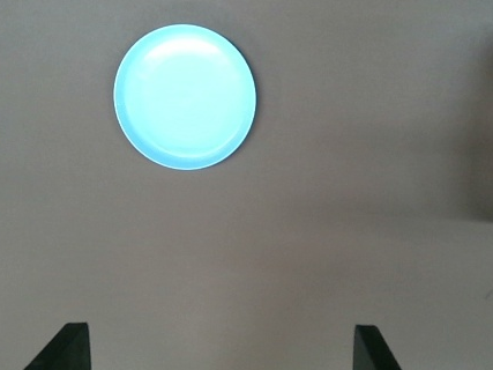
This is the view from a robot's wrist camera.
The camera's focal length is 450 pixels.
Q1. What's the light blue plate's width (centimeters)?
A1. 18.5 cm

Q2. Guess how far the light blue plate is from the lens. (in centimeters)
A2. 58.5 cm

